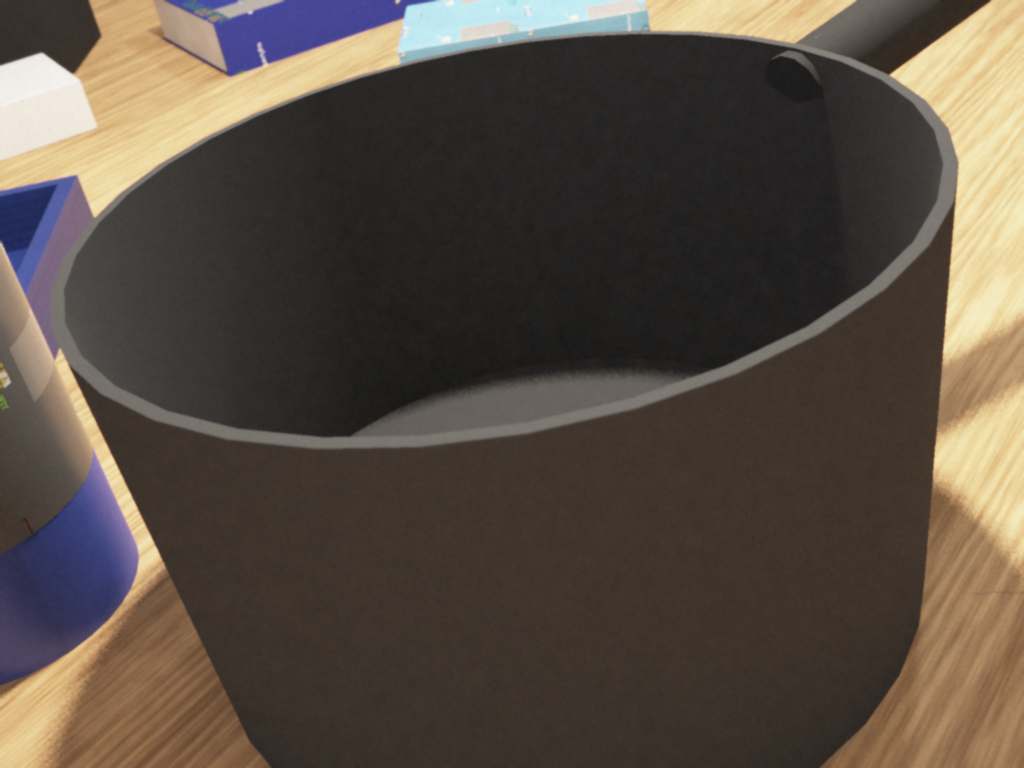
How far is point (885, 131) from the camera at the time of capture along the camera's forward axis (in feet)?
0.920

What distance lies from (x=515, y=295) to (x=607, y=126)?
6.7cm

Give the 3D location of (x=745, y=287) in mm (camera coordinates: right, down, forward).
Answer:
(72, -30, 359)

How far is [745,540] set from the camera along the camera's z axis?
20.7 cm

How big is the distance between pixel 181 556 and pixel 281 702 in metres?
0.038

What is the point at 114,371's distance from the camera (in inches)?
10.83

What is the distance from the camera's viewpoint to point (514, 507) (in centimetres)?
19.1

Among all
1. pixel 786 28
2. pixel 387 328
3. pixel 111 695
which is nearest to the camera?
pixel 111 695

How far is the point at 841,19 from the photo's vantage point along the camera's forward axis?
12.18 inches

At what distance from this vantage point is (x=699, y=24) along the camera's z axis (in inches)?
27.27

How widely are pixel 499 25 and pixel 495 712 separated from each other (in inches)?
15.52

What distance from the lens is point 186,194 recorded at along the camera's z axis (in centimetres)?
31.5

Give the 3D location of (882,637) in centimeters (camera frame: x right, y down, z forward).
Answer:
(8.1, 5.6, 25.5)

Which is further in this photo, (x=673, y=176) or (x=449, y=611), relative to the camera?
(x=673, y=176)

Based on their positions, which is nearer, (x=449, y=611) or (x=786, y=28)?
(x=449, y=611)

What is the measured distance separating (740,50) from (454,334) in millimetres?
133

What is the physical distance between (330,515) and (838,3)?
1.931 feet

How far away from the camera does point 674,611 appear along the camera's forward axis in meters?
0.210

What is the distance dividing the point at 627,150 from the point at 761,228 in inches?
1.88

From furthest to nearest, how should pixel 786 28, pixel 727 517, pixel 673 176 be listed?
1. pixel 786 28
2. pixel 673 176
3. pixel 727 517

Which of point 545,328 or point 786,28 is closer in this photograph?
point 545,328

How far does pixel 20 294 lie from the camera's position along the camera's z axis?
307mm

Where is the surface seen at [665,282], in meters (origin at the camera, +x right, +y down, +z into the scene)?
(0.050, -0.033, 0.376)
